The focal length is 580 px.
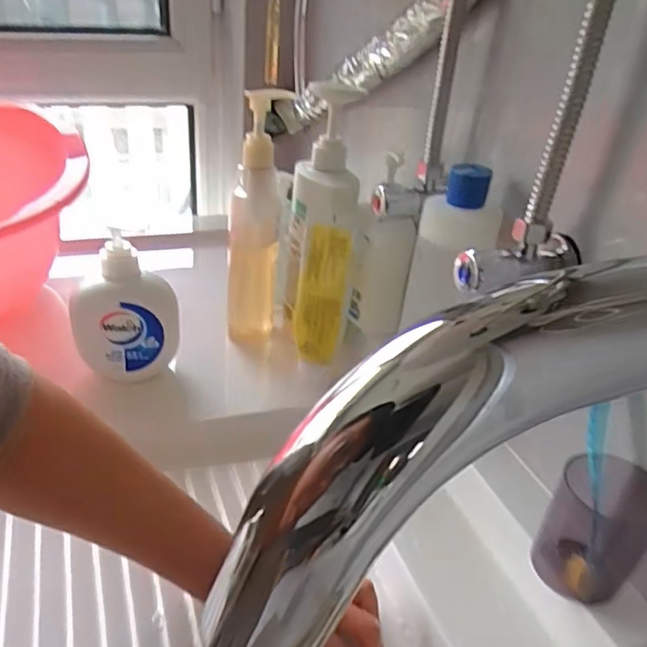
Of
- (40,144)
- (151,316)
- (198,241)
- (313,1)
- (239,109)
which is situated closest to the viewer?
(151,316)

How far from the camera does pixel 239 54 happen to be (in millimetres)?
1031

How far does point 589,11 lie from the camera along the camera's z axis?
36.4 centimetres

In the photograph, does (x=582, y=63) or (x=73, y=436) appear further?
(x=582, y=63)

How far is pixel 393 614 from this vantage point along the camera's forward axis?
1.431ft

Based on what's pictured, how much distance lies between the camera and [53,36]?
885 mm

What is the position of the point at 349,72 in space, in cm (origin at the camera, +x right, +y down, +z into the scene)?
(2.8, -28.7, 69.3)

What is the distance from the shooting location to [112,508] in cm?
33.7

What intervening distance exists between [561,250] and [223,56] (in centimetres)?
85.0

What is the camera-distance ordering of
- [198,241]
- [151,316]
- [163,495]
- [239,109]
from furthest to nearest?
1. [239,109]
2. [198,241]
3. [151,316]
4. [163,495]

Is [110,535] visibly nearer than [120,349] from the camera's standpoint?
Yes

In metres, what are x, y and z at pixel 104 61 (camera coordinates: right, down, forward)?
(-0.340, -0.404, 0.910)

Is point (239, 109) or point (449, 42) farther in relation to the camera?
point (239, 109)

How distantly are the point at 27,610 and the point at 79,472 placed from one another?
5.20 inches

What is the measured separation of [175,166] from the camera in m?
1.14

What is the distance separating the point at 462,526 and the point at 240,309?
1.195 ft

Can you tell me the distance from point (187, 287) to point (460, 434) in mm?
1171

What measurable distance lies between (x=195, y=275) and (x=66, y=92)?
400 millimetres

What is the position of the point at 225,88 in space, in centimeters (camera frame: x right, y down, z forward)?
(-19.2, -45.5, 115.4)

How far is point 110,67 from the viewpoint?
0.92 meters

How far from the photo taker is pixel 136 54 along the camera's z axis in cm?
91.7

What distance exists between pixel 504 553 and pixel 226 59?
965 millimetres

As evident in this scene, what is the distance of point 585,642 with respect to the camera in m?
0.39
